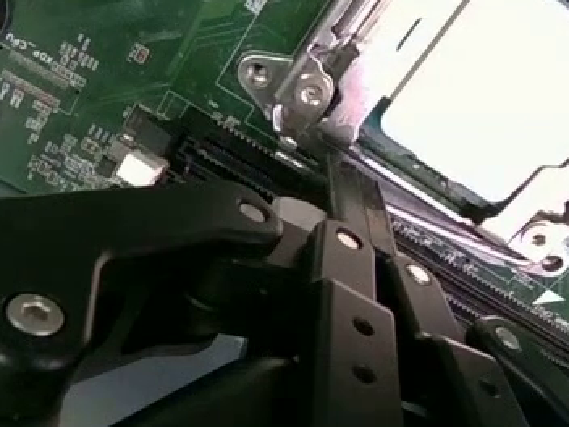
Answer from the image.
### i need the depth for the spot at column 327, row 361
Around 3.2 in.

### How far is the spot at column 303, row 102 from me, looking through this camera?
Around 5.9 in.

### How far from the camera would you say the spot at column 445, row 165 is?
Around 6.1 in.

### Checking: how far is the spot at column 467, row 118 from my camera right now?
Around 5.8 in.

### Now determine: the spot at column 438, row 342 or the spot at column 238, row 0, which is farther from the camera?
The spot at column 238, row 0.

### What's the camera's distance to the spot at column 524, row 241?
Around 6.6 in.

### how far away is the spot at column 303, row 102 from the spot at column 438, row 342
Around 2.8 in.

